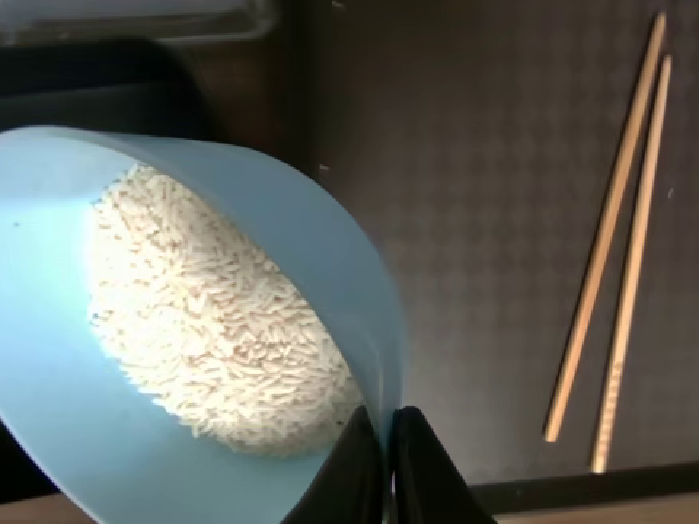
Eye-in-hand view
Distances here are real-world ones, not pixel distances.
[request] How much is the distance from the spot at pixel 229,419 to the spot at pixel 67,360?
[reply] Around 4.9cm, point to point.
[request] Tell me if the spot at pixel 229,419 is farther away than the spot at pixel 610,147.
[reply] Nope.
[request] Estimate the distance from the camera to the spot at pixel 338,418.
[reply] 12.6cm, roughly.
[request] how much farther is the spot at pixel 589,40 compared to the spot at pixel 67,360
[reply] Around 9.5cm, I think.
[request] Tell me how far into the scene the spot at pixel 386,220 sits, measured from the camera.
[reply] 24.5cm, roughly.
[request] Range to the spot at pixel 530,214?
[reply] Approximately 25.0cm.
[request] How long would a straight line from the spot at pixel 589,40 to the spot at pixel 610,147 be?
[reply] 5.7cm
